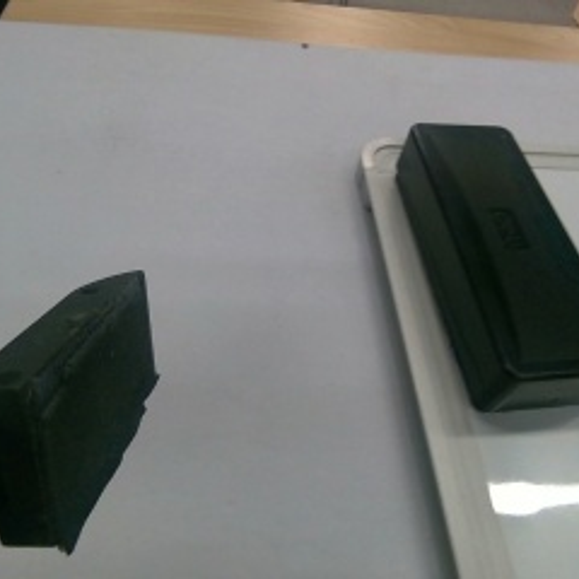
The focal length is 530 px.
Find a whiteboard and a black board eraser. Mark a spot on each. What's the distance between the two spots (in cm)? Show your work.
Whiteboard: pixel (546, 471), depth ≈ 17.6 cm
Black board eraser: pixel (515, 293), depth ≈ 17.9 cm
Offset across the image ≈ 6.1 cm
Depth offset = 17.9 - 17.6 = 0.3 cm
Total distance = √(offset across the image² + depth offset²) = √(6.1² + 0.3²) = 6.1 cm
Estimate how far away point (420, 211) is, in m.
0.220
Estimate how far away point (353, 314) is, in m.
0.211
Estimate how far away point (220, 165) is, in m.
0.254
